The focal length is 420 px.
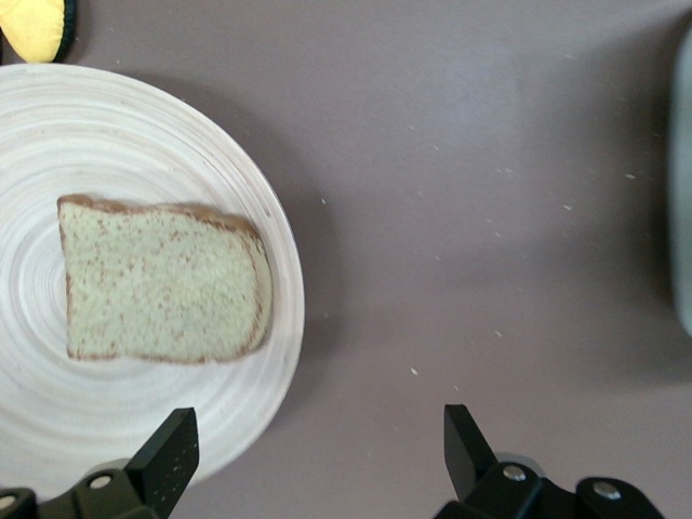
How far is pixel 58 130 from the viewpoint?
275 mm

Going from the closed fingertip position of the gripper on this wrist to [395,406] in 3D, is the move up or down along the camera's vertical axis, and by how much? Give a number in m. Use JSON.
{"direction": "down", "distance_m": 0.059}

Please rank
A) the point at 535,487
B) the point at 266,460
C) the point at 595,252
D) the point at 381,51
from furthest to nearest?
the point at 266,460 > the point at 595,252 > the point at 381,51 > the point at 535,487

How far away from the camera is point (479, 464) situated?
11.3cm

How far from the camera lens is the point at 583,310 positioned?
0.323 metres

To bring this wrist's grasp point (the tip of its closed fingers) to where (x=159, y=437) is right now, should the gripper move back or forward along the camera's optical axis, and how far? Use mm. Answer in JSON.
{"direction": "back", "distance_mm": 38}

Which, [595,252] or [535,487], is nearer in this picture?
[535,487]

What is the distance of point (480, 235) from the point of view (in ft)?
1.017

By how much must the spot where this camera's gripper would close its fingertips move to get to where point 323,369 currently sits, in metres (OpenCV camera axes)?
(-0.009, 0.028, 0.174)

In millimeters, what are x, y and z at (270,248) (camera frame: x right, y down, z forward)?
(-52, -9, 282)

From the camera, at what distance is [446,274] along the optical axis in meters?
0.317

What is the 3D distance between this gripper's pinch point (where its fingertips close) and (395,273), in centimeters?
16.9

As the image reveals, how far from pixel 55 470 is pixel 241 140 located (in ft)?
1.004

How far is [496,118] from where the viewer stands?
0.954ft

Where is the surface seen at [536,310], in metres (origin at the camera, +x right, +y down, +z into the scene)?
(0.146, 0.039, 0.323)

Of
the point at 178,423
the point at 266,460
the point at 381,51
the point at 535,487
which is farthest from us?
the point at 266,460

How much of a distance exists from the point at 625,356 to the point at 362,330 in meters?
0.212

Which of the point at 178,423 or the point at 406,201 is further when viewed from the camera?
the point at 406,201

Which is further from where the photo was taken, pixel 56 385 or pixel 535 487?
pixel 56 385

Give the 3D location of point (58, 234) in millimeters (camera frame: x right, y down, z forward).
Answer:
(-216, -20, 309)

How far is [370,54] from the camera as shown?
282 millimetres

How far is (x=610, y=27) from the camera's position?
0.908 ft

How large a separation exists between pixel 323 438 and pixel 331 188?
0.208 meters

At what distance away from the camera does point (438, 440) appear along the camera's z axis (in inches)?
13.81

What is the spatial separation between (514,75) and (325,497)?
0.370 meters

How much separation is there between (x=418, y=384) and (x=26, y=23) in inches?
14.88

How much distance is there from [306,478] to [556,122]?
1.135 ft
